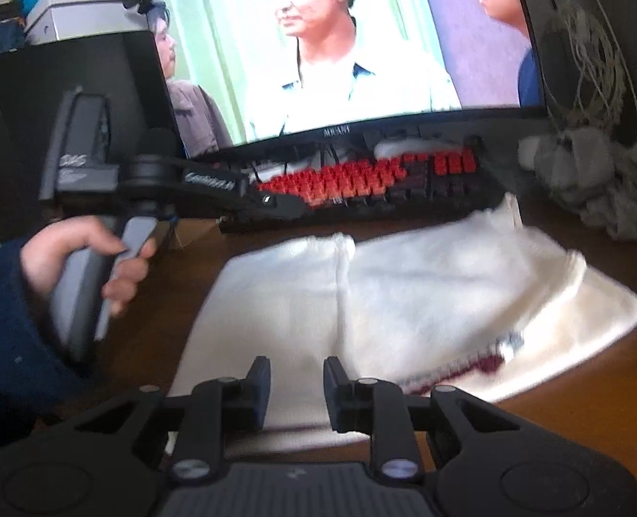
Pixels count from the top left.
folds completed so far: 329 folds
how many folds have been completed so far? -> 329 folds
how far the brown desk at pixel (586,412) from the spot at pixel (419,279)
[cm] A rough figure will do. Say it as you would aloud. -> fifteen centimetres
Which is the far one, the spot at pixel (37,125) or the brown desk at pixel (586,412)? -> the spot at pixel (37,125)
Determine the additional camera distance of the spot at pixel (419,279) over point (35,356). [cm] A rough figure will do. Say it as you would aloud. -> eight centimetres
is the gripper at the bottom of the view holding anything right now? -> no, its black jaws are open with nothing gripped between them.
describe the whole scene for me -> a cream piece of fabric lies on a brown desk in front of a black gripper with open jaws. on the left a hand in a dark blue sleeve holds a grey and black handheld device. behind the fabric there's a red and black keyboard and a monitor showing people on screen.
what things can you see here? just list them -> cream fabric, keyboard, monitor, desk, hand, handheld device, cables, gripper
